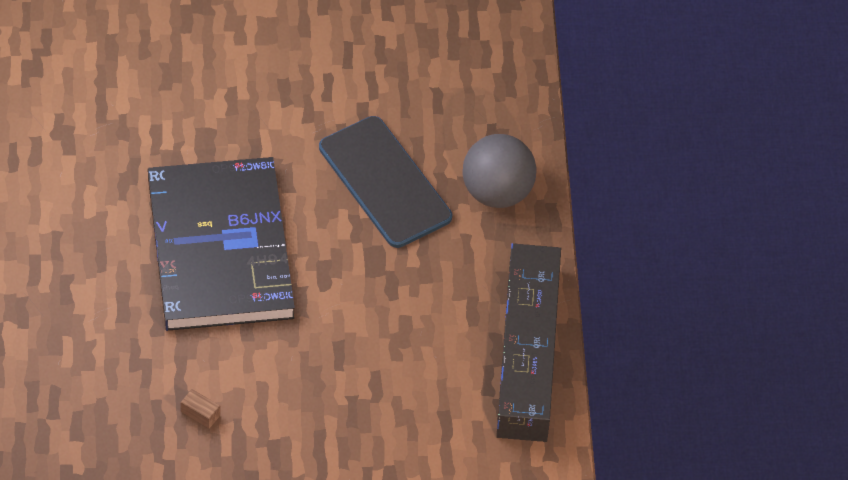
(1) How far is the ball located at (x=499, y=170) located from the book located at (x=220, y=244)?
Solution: Approximately 0.9ft
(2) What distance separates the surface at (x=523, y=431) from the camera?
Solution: Approximately 11.0ft
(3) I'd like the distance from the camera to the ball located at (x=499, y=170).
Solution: Approximately 11.3ft
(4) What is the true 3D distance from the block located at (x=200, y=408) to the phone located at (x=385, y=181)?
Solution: Approximately 1.0ft
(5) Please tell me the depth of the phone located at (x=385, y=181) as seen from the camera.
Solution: Approximately 11.5ft
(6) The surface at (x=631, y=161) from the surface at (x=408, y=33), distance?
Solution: Approximately 2.9ft
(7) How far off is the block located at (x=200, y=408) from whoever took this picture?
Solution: Approximately 11.0ft
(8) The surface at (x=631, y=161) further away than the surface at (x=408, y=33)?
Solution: Yes
